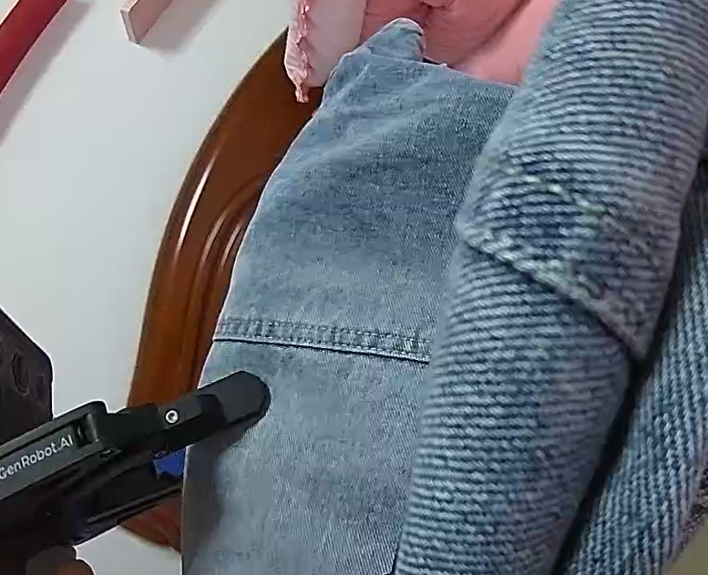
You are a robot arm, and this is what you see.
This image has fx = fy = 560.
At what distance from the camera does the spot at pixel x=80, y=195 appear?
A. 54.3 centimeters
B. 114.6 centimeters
B
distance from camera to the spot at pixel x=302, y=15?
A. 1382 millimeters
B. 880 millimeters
B
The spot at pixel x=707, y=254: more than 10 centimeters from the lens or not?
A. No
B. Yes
A
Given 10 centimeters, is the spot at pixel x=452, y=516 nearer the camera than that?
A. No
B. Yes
B
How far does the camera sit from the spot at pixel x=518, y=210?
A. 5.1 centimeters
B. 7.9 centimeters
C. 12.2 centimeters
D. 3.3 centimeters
A
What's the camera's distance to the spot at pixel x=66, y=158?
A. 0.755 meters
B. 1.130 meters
B
